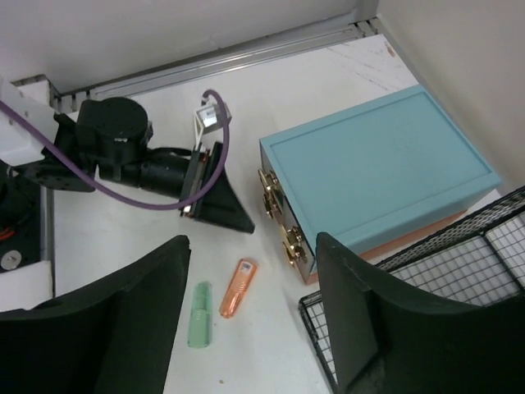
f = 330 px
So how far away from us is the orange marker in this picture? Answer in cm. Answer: 46.1
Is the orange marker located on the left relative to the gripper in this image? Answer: yes
